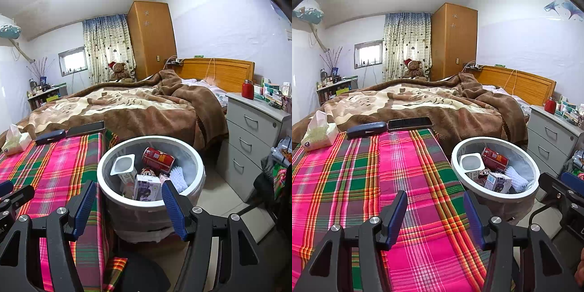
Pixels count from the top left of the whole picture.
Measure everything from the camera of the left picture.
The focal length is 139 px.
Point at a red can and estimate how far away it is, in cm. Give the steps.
Position in the image: (158, 159)
Edges: (143, 154), (172, 166)
Size in pixels = sqrt((172 - 143)^2 + (166 - 154)^2) = 31 px
Real size ≈ 8.5 cm
Distance = focal length * real size / size in pixels = 139 * 8.5 / 31 = 38.1 cm
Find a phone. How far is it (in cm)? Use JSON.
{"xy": [85, 129], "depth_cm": 51.9}
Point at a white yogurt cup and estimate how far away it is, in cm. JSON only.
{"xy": [123, 165], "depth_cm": 35.3}
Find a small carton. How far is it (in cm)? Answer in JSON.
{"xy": [147, 187], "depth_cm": 27.5}
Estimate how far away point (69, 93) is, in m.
2.51
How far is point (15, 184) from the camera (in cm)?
30.0
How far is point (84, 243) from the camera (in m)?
0.17
